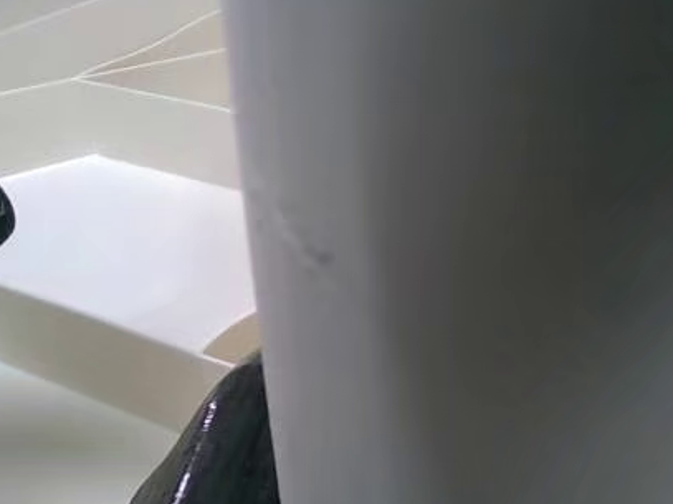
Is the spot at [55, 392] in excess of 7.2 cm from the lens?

Yes.

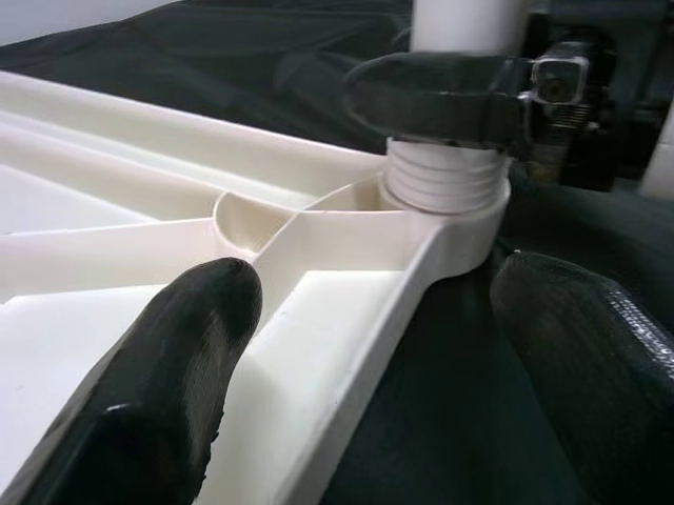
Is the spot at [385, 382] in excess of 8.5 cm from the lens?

Yes.

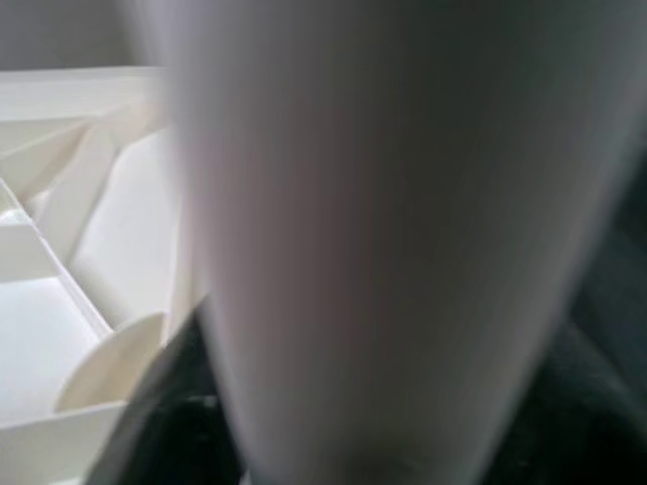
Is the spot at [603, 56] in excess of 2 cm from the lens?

Yes.

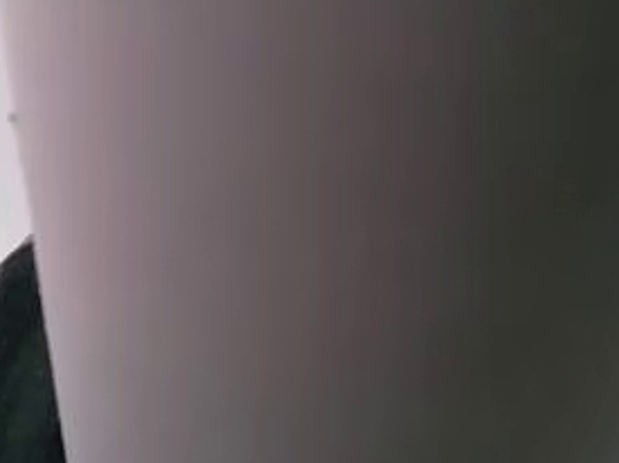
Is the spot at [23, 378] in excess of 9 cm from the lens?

No.

